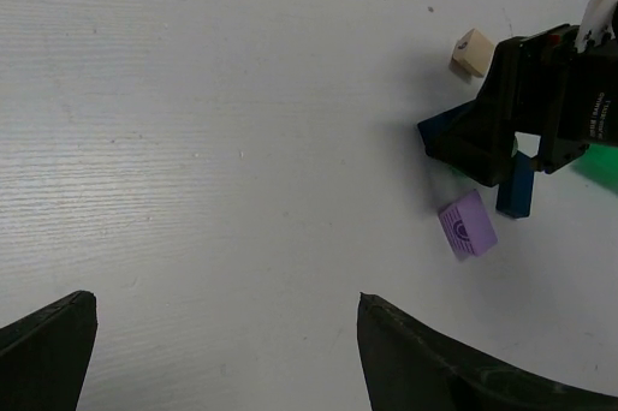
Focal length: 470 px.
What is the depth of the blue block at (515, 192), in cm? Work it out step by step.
Actual span ≈ 6.3 cm
Edges: (512, 218), (520, 153)
Apparent span = √((520 - 512)² + (218 - 153)²) = 65 px
Distance = focal length × actual span / apparent span = 470 × 6.3 / 65 = 45.6 cm
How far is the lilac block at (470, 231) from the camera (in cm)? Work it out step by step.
Actual span ≈ 5.1 cm
Edges: (457, 201), (480, 255)
Apparent span = √((480 - 457)² + (255 - 201)²) = 59 px
Distance = focal length × actual span / apparent span = 470 × 5.1 / 59 = 40.6 cm
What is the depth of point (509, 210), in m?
0.445
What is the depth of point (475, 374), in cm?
8.2
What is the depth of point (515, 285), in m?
0.454
